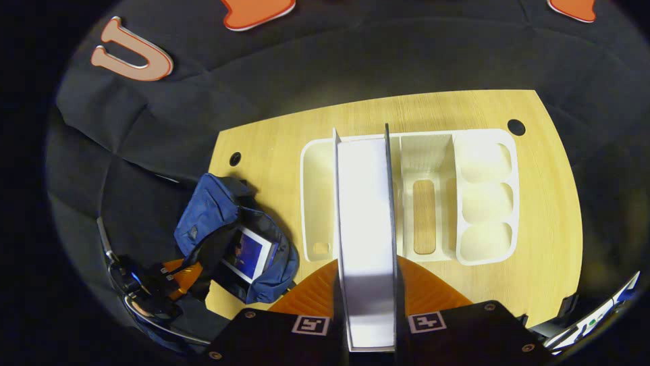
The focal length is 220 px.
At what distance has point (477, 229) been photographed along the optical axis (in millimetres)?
254

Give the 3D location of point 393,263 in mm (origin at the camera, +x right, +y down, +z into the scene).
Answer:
(39, 56, 118)

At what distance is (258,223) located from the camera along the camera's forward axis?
55.2 cm

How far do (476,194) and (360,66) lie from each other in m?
0.351

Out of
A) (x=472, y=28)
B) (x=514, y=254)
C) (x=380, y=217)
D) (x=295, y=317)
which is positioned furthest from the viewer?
(x=514, y=254)

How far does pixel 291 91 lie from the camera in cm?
49.2

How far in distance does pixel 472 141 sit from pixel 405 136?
108 mm

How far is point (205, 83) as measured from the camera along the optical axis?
421 millimetres

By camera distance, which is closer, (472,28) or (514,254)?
(472,28)

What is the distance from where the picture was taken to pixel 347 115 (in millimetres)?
575

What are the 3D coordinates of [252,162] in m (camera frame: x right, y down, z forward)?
(-0.232, -0.070, 0.664)

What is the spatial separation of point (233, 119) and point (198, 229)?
407mm

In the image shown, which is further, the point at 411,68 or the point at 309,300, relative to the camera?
the point at 411,68

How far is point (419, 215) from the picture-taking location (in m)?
0.428

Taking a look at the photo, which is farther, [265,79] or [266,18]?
[265,79]

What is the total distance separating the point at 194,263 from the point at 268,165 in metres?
0.383

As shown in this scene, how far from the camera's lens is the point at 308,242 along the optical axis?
380 mm

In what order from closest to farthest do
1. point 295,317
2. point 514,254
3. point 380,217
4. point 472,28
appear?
point 295,317 < point 380,217 < point 472,28 < point 514,254

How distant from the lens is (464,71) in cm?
34.8

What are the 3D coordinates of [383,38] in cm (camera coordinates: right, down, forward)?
(8.9, -28.1, 28.4)

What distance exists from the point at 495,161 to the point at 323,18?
1.227 ft

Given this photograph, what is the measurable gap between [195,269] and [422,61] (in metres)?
0.663

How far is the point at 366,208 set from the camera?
0.423ft
